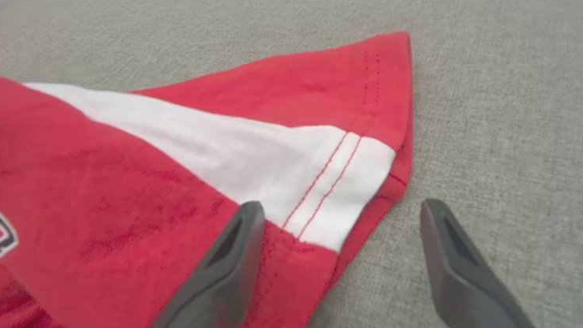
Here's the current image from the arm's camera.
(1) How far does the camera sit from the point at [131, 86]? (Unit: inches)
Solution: 9.0 in
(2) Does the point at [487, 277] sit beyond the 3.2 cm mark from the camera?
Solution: yes
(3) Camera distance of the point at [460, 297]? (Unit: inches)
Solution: 3.0 in
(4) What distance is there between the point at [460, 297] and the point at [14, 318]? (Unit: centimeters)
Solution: 11.3 cm
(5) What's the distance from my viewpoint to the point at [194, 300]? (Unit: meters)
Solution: 0.076 m
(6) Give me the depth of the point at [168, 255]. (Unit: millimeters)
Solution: 102 mm
